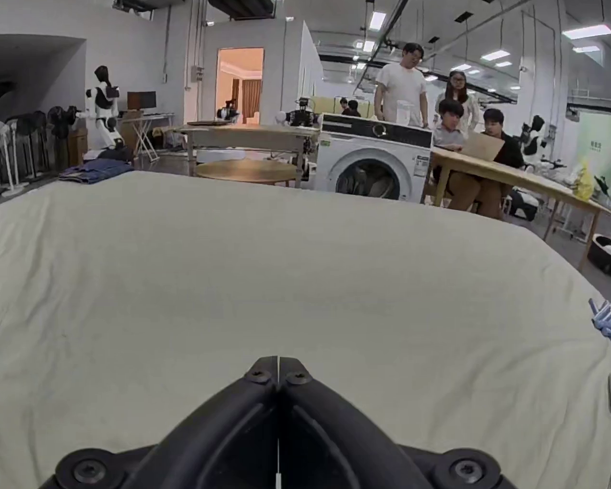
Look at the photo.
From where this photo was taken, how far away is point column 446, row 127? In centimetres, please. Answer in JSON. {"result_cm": 209}
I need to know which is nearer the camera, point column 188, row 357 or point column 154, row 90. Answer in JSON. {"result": "point column 188, row 357"}
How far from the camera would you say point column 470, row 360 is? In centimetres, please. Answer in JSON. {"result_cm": 30}
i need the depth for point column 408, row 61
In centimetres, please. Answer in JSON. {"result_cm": 219}
